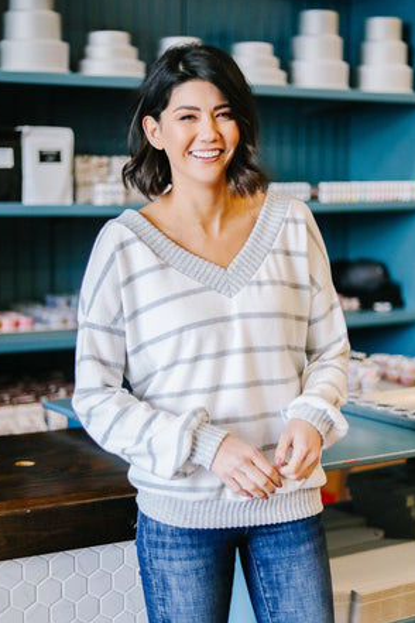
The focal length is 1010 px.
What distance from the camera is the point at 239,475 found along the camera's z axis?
142cm

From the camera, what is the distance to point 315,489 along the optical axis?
158 cm

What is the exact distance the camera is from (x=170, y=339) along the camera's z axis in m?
1.51

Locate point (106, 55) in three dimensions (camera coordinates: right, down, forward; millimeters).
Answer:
(-373, -943, 3721)

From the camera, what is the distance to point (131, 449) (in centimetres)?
149

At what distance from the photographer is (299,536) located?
153 centimetres

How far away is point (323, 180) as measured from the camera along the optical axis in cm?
475

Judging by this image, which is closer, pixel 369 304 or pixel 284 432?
pixel 284 432

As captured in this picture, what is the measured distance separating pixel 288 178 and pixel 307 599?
3.30 metres

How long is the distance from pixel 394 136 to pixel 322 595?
3307mm

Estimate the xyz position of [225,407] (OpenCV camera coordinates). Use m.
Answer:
(0.03, 0.14, 1.50)

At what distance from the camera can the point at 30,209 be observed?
3.56 meters

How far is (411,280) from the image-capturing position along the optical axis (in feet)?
14.7

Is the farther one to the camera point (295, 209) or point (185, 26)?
point (185, 26)

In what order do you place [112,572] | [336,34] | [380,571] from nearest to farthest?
[112,572], [380,571], [336,34]

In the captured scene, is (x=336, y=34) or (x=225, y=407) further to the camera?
(x=336, y=34)

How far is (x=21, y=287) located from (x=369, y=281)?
1517mm

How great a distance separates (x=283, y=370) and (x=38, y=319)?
2348 millimetres

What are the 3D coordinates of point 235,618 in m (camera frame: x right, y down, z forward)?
(0.05, 0.60, 1.96)

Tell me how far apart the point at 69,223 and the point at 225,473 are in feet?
9.42

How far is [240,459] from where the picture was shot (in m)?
1.42

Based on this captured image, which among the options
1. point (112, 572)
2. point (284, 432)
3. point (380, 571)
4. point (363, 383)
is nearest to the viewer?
point (284, 432)

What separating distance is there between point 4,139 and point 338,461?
2010mm
